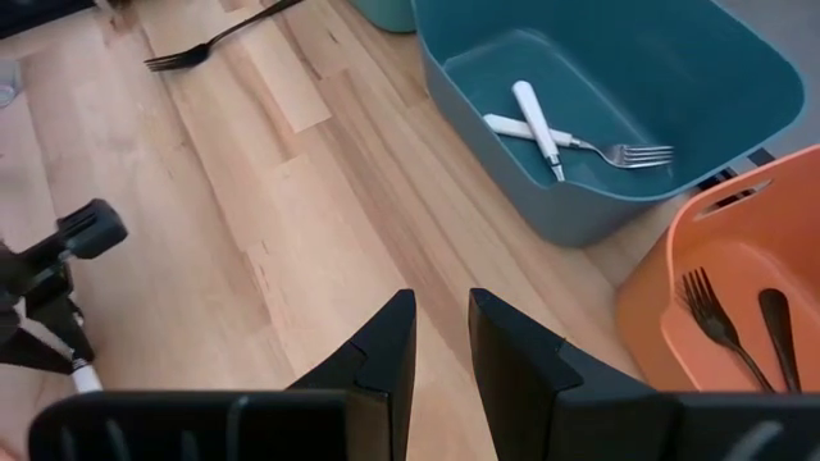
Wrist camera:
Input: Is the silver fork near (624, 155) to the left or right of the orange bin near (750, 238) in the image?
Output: left
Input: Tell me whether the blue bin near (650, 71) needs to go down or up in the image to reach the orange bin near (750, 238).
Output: down
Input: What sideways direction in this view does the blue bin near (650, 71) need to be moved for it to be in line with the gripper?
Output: left
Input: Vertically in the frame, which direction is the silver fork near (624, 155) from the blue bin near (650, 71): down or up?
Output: down
